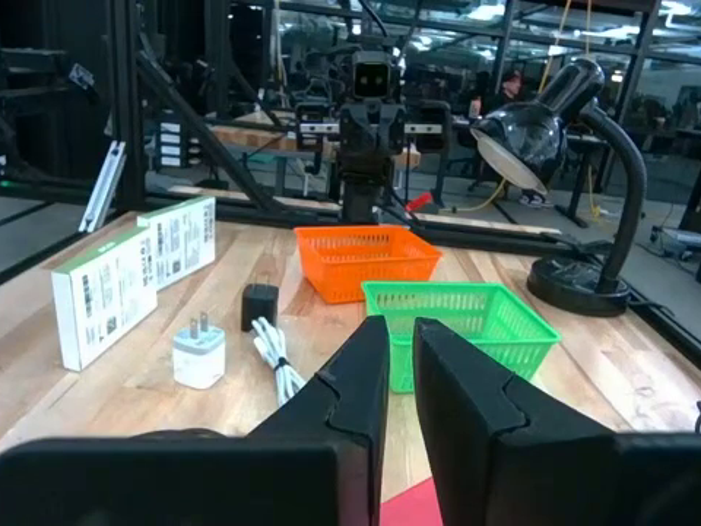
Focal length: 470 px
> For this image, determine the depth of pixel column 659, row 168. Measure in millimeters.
4215
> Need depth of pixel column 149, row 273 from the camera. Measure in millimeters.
471
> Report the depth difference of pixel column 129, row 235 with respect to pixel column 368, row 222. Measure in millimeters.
-328
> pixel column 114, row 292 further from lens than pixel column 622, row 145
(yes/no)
no
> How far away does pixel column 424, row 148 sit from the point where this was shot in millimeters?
586
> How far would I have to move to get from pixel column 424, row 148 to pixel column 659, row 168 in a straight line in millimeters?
4604
